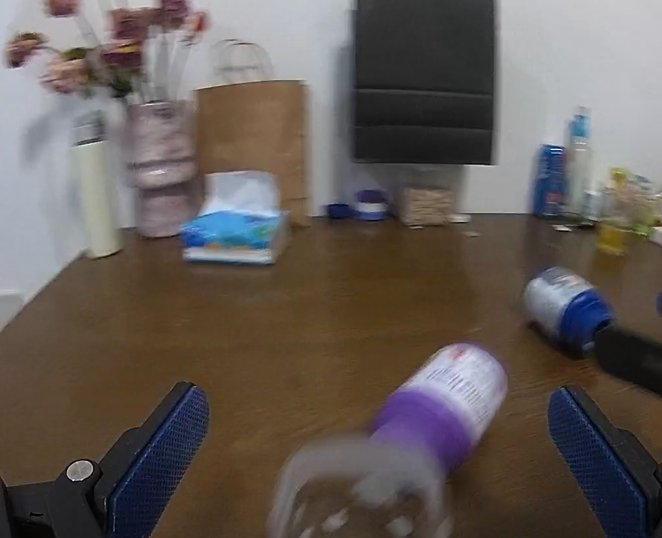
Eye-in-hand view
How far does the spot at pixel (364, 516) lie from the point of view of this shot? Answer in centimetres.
20.5 cm
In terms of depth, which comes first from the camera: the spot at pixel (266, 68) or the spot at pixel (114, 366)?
The spot at pixel (114, 366)
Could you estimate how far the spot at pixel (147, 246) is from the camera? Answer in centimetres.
64.4 cm
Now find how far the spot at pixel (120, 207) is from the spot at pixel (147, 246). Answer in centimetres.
16.9 cm
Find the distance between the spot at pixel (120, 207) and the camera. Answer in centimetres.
73.5 cm
